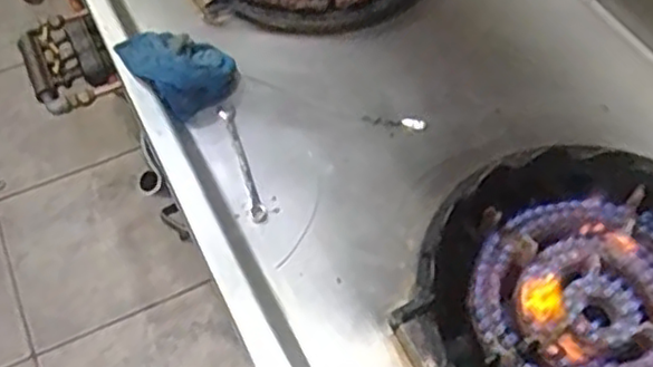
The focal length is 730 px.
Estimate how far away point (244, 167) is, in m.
0.76
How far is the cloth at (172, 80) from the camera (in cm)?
81.5
